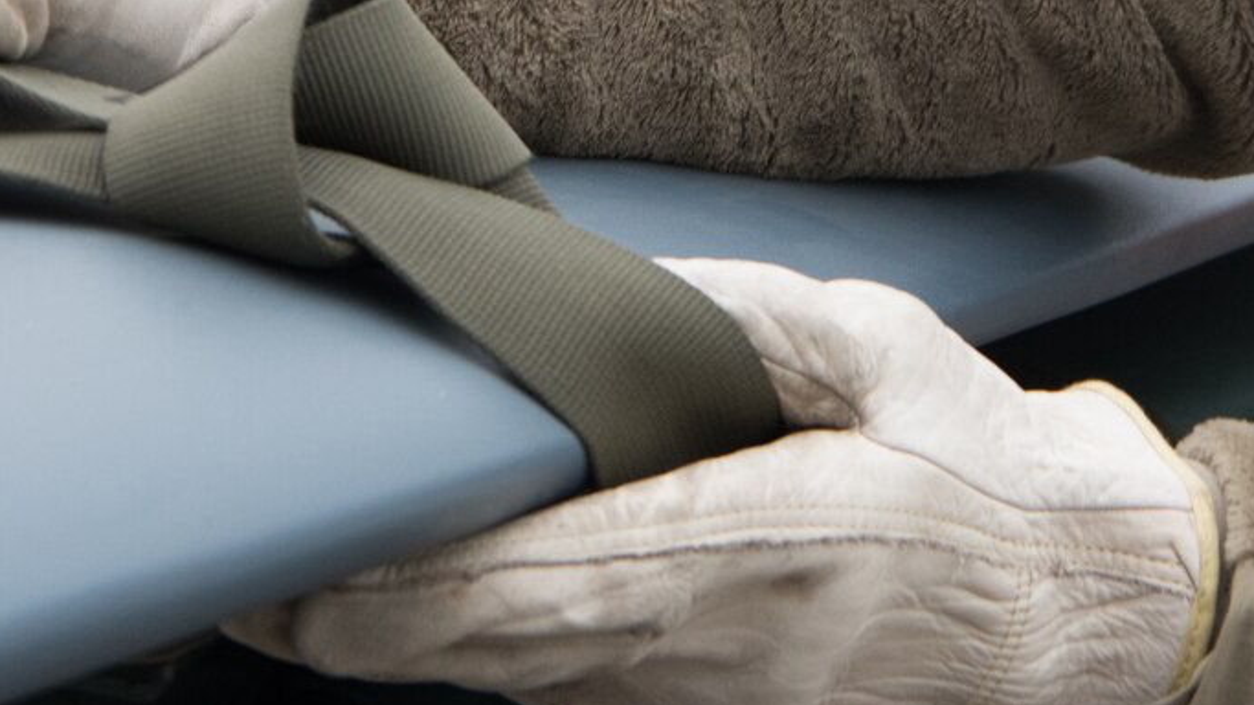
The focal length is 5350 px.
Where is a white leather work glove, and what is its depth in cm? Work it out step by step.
Position in the image: (823, 560)
Edge pixels: (235, 634), (1212, 509)
Size in the image = √((1212 − 235)² + (634 − 509)²) = 985 px
Real size ≈ 23.1 cm
Depth = focal length × real size / size in the image = 5350 × 23.1 / 985 = 125.5 cm
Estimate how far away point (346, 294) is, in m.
1.30
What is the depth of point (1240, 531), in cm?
128.1
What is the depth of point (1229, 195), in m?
1.63
